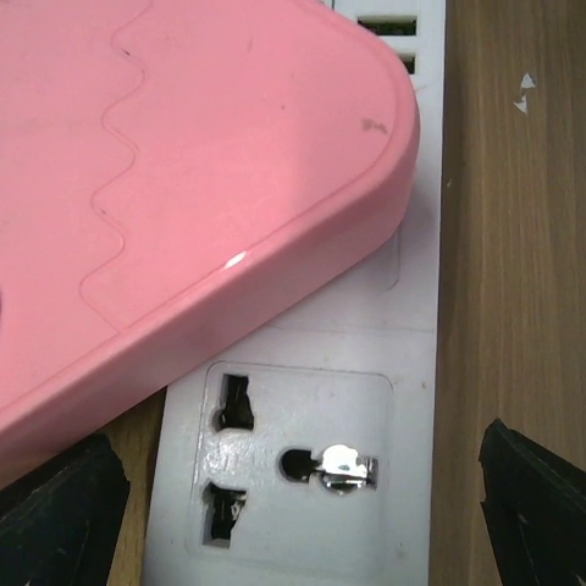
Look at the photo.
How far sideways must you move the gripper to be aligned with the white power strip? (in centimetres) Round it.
Left: 1 centimetre
